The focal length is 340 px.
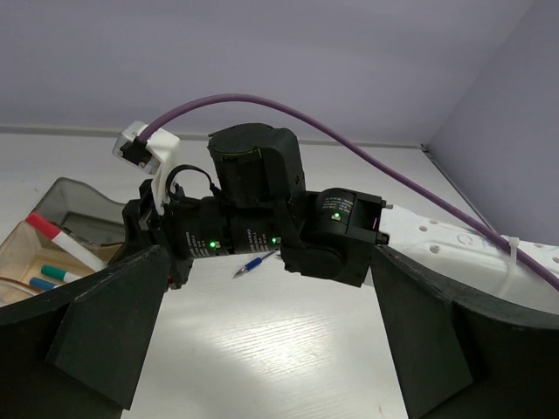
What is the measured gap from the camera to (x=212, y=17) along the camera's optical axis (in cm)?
57.5

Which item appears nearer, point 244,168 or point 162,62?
point 244,168

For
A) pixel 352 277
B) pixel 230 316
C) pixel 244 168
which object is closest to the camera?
pixel 244 168

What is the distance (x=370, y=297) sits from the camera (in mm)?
566

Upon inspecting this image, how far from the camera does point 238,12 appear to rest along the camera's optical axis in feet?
1.913

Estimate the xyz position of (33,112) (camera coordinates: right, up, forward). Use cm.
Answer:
(-44.1, 18.2, 59.9)

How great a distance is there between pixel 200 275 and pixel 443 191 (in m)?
0.657

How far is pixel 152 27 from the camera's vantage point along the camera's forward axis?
559 mm

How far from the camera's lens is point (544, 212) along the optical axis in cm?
76.2

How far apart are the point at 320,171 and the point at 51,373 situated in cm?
70.7

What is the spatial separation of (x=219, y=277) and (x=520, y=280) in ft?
1.219

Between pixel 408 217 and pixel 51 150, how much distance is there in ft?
1.897

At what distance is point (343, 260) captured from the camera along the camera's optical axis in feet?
0.924

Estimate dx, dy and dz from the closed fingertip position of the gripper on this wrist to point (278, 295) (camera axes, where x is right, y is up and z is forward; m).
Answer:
(0.000, -0.106, 0.367)

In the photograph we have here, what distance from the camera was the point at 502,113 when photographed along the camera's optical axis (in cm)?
83.1

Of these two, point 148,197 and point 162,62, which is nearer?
point 148,197

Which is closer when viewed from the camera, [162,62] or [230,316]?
[230,316]

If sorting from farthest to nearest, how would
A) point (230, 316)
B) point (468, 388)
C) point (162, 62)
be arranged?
1. point (162, 62)
2. point (230, 316)
3. point (468, 388)

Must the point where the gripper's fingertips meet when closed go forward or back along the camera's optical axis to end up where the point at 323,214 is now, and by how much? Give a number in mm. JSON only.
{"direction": "forward", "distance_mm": 142}

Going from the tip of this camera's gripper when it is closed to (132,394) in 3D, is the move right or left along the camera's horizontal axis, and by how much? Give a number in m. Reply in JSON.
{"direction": "left", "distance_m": 0.046}

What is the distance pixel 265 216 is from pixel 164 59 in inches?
18.03

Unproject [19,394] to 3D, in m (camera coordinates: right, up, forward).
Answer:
(-0.053, -0.037, 0.069)

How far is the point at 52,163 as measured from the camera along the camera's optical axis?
55.2cm

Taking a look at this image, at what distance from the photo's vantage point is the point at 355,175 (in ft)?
2.580

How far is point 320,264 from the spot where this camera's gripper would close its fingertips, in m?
0.144

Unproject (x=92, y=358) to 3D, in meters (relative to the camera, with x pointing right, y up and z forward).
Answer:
(-0.052, -0.039, 0.092)

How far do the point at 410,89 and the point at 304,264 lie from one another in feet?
2.366
